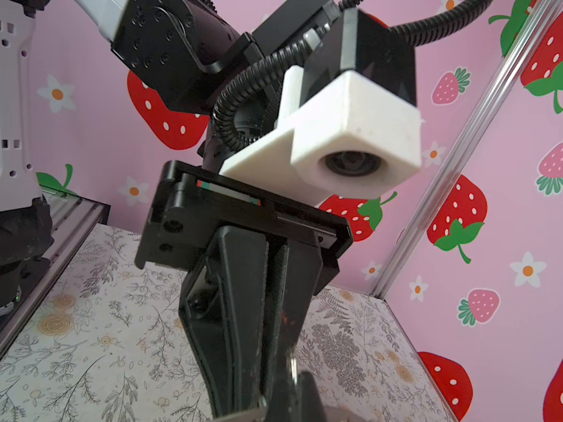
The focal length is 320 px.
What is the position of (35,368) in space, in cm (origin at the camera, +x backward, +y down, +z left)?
(-38.8, 17.2, 28.5)

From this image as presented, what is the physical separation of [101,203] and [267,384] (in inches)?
28.09

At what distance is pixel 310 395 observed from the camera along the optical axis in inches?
3.20

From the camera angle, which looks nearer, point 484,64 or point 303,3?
point 303,3

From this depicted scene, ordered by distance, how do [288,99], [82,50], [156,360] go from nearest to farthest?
[288,99] < [156,360] < [82,50]

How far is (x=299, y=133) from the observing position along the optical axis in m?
0.101

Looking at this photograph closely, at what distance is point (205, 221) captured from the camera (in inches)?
5.29

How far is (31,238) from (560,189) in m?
0.824

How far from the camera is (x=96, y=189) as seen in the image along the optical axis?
705 mm

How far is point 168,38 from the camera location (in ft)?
0.659

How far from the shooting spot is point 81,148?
26.33 inches

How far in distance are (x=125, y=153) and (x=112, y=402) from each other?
45.4cm

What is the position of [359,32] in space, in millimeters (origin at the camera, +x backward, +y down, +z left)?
(-86, -45, -21)

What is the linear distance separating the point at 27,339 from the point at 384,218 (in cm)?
73.8

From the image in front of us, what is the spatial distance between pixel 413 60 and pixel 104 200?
75.0cm

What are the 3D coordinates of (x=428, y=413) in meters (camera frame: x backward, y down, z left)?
(-0.572, 0.344, -0.269)

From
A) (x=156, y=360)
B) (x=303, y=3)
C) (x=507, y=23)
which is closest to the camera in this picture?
(x=303, y=3)

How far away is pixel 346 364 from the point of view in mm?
597

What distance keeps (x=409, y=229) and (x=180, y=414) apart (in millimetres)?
673

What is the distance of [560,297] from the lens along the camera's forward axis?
516mm

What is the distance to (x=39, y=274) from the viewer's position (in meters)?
0.492

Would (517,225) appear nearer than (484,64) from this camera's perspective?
Yes
